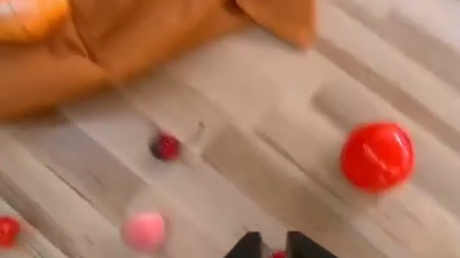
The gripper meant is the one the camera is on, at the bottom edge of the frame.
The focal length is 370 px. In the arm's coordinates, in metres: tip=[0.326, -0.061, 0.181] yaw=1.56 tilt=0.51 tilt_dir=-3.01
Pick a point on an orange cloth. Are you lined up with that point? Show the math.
Orange cloth: pixel (133, 28)
Where the gripper would land: (273, 242)
Offset right in the picture: about -0.114 m
Offset up in the picture: about 0.173 m
Picture right, in the arm's axes = (cos(yaw), sin(yaw)) = (cos(1.56), sin(1.56)) = (0.011, 1.000)
Picture up, in the arm's axes = (-sin(yaw), cos(yaw)) = (-1.000, 0.011)
Move = offset right * picture right + offset up * picture up = -0.114 * (0.011, 1.000) + 0.173 * (-1.000, 0.011) = (-0.174, -0.112) m
Goal = tip + move = (0.326, -0.061) + (-0.174, -0.112) = (0.152, -0.173) m
Length of the move = sqrt((-0.174)^2 + (-0.112)^2) = 0.207 m
Lined up (within 0.02 m)? 0.207 >= 0.02, so no
